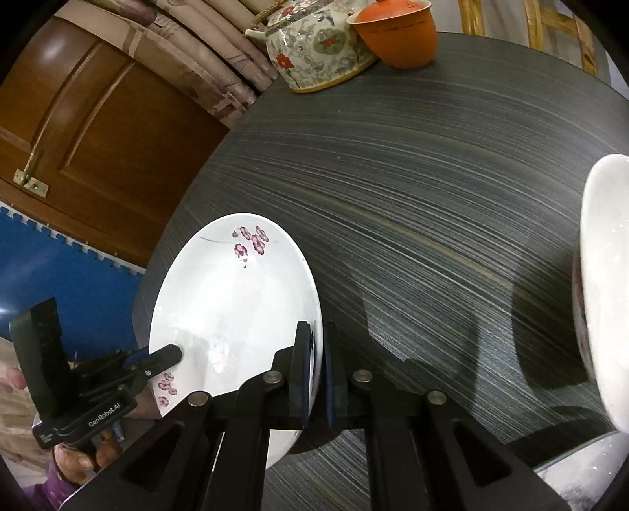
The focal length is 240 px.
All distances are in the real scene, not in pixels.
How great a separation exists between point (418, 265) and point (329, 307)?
5.6 cm

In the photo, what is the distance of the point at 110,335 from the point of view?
29.25 inches

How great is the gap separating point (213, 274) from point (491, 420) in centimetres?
21.6

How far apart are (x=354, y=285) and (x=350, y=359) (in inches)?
2.11

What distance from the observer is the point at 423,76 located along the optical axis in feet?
0.524

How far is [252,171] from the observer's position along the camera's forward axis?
235 millimetres

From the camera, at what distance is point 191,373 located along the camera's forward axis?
17.3 cm

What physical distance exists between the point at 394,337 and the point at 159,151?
2.832ft

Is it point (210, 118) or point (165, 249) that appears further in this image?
point (210, 118)

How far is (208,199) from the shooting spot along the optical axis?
0.268 meters

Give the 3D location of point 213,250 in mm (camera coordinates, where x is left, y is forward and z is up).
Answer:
(82, 187, 13)

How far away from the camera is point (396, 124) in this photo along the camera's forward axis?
6.24 inches

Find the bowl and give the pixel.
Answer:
[601, 283]

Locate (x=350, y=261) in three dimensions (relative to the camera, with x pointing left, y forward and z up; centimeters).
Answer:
(-2.2, 14.3, 0.3)

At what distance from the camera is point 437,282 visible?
4.42 inches

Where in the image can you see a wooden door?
[79,137]

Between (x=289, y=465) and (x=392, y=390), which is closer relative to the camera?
(x=392, y=390)

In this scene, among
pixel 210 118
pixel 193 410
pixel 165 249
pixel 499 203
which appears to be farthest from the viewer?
pixel 210 118

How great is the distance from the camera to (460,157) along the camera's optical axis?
0.404 ft
